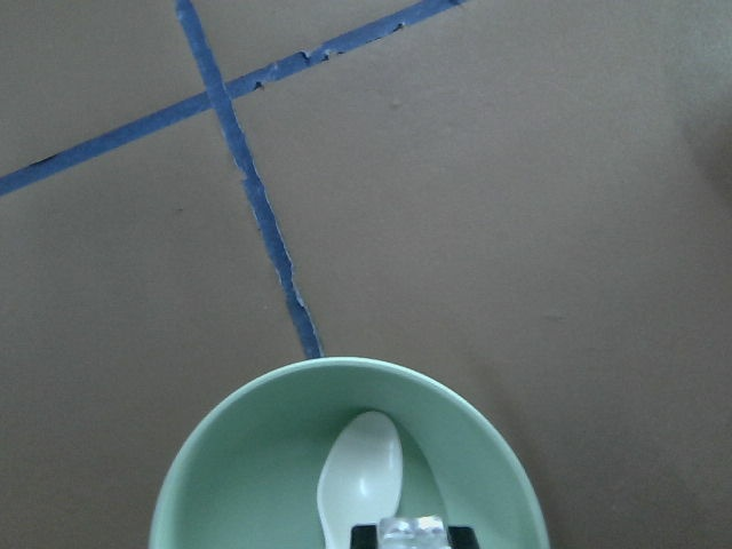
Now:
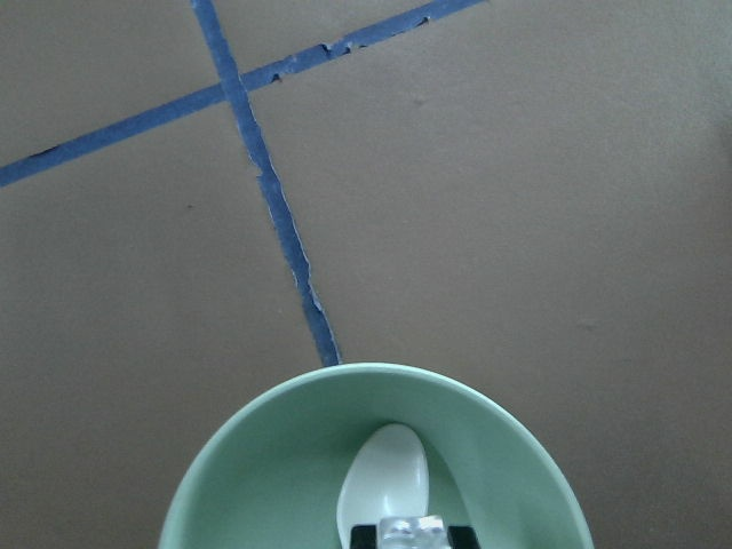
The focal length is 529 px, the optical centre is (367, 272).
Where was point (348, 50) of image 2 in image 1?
[326, 57]
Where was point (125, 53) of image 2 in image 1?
[116, 64]
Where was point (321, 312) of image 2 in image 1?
[304, 308]
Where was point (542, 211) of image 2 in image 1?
[512, 208]
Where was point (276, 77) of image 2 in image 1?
[258, 84]
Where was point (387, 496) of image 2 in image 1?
[363, 479]
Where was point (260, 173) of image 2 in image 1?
[244, 177]
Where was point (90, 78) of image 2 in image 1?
[84, 89]
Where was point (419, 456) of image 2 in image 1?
[393, 441]
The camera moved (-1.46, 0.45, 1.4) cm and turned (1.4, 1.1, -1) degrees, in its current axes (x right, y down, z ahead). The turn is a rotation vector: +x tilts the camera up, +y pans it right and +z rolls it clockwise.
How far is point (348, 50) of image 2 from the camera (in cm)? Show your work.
Match in image 1: (326, 57)
Lens distortion: small
Corrected for the turn = (326, 57) rotated by (-1.4, -1.1, 1) degrees = (320, 71)
Shift in x = 320 - 348 = -28 px
Pixels from centre = 320 - 367 = -47 px
Depth = (focal length × move right - pixels from centre × move ahead) / shift = (529 × (-1.46) - (-47) × 1.4) / (-28) = (-772.34 - (-65.8)) / (-28) = -706.54 / (-28) = 25.2 cm
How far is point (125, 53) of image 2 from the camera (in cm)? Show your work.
Match in image 1: (116, 64)
Lens distortion: small
Corrected for the turn = (116, 64) rotated by (-1.4, -1.1, 1) degrees = (109, 73)
Shift in y = 73 - 53 = 20 px
Pixels from centre = 73 - 272 = -199 px
Depth = (focal length × move down - pixels from centre × move ahead) / shift = (529 × 0.45 - (-199) × 1.4) / 20 = (238.05 - (-278.6)) / 20 = 516.65 / 20 = 25.8 cm
